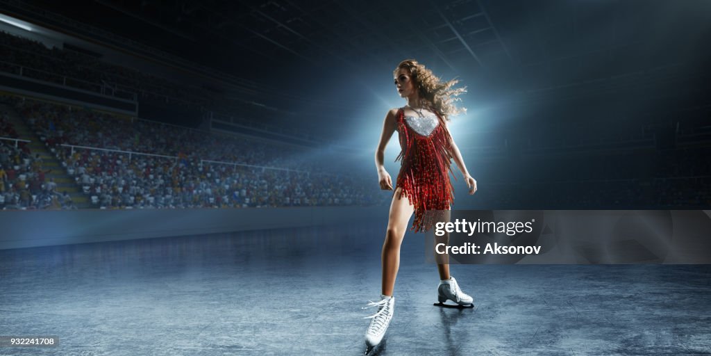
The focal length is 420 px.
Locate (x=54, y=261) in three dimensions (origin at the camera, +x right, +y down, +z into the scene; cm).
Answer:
(-435, 121, 602)

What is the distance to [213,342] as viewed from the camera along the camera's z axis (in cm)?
222

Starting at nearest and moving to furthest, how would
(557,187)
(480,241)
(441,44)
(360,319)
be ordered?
(360,319) → (480,241) → (441,44) → (557,187)

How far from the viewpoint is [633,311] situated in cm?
276

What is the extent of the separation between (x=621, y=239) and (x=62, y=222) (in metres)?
11.7

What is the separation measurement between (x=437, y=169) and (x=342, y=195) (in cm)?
1653

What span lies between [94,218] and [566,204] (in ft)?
69.5

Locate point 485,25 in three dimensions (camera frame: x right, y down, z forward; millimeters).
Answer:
(4241, -4965, 13547)

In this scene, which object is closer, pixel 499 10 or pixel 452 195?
pixel 452 195

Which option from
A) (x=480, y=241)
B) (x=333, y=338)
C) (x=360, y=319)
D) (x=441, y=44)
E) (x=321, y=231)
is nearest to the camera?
(x=333, y=338)

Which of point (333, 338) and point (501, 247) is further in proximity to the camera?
point (501, 247)

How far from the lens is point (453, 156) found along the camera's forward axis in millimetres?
2939

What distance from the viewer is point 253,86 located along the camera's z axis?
747 inches

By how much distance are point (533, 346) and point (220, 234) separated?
10.4 meters

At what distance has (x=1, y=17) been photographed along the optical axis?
1284 centimetres

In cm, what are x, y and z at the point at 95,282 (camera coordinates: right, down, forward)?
(-264, 106, 422)

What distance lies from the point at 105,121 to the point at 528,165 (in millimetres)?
20506

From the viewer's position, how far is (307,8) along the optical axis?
40.6 feet

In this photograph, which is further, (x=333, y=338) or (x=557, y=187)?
(x=557, y=187)

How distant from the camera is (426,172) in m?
2.71

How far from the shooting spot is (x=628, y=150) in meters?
20.8

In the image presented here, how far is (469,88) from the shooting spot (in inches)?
653

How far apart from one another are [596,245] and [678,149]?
16610 mm
